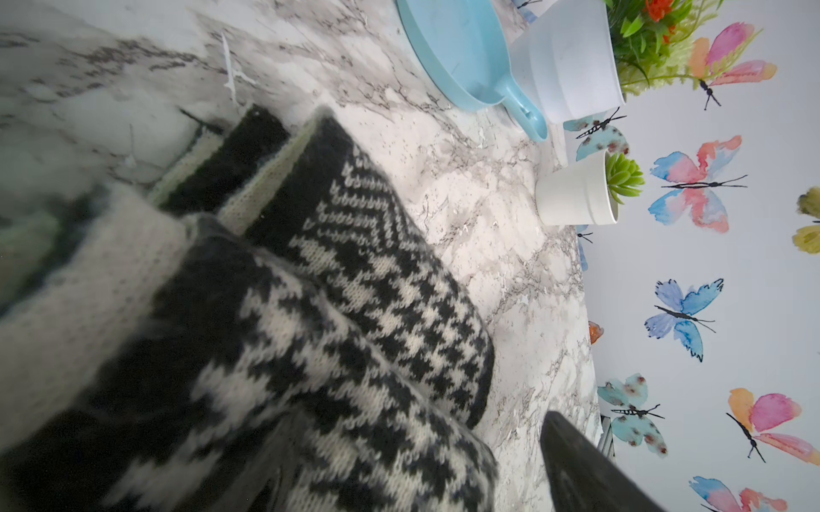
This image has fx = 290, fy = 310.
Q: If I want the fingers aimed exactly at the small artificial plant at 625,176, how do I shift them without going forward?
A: 261mm to the right / 15mm up.
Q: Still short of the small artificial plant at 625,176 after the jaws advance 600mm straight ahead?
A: Nope.
